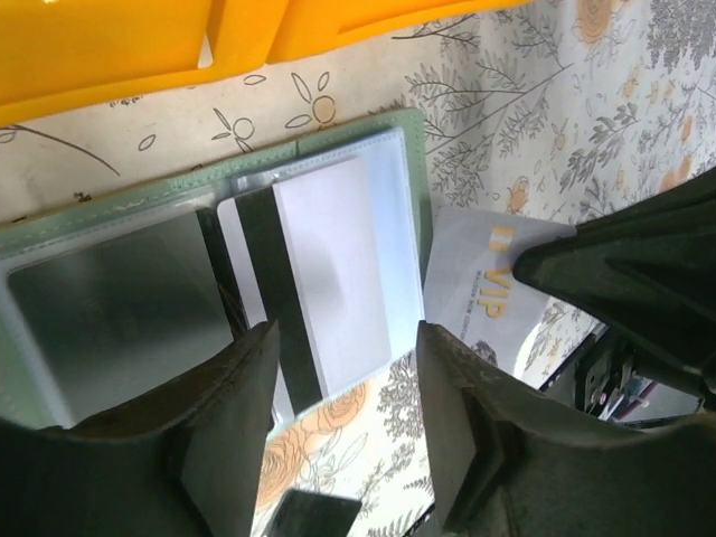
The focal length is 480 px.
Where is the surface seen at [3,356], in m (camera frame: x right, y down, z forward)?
(-0.089, 0.022, 0.120)

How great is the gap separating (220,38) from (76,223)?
6.2 cm

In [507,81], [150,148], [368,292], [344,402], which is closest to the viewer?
[150,148]

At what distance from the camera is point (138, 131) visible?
128 mm

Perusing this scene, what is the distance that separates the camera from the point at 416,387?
0.790 feet

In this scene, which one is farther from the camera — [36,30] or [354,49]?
[354,49]

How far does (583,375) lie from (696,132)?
9.82 inches

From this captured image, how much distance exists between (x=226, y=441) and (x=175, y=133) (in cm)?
8.9

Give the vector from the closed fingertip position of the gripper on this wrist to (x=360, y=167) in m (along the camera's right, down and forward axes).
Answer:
(0.003, -0.056, 0.021)

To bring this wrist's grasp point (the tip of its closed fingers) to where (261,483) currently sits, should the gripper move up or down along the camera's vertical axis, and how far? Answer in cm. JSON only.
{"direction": "down", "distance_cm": 6.5}

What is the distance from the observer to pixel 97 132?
0.122 meters

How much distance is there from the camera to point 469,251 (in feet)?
0.659

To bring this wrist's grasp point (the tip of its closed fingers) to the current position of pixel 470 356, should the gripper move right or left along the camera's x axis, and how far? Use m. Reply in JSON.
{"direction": "right", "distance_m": 0.028}

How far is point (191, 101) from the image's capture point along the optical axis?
0.445 feet

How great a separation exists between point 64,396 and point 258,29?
0.356 ft

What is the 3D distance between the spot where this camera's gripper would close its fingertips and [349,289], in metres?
0.032

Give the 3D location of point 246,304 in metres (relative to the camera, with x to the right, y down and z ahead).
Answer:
(-0.035, 0.012, 0.153)

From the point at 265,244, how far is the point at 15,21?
0.087 meters

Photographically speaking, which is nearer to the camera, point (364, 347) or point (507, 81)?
point (364, 347)

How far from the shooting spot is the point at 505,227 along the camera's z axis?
19.2 centimetres

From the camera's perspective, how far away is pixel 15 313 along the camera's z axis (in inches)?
4.67

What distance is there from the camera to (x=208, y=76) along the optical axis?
0.105 metres

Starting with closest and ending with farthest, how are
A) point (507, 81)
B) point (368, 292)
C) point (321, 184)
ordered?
1. point (321, 184)
2. point (368, 292)
3. point (507, 81)

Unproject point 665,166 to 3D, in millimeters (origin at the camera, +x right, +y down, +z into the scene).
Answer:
(257, -85, 400)

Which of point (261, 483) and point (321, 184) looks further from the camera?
point (261, 483)

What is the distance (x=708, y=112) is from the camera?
0.442 m

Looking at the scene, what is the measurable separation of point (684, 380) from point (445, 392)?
0.383 metres
